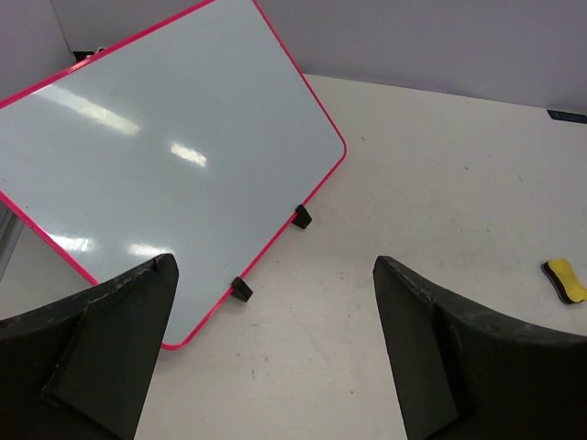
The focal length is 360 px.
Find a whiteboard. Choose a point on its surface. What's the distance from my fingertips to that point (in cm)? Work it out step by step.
Where the fingertips would meet: pixel (273, 264), depth ~ 14.9 cm
Whiteboard: pixel (164, 157), depth ~ 41.9 cm
Ahead = object depth - fingertip depth = 41.9 - 14.9 = 27.0 cm
Right of the fingertips ~ -13.7 cm
Down from the fingertips ~ -9.4 cm
Distance = sqrt(ahead**2 + right**2 + down**2) = sqrt(27.0**2 + (-13.7)**2 + (-9.4)**2) = 31.7 cm
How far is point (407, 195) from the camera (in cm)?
61.6
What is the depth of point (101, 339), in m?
0.091
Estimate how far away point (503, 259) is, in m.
0.580
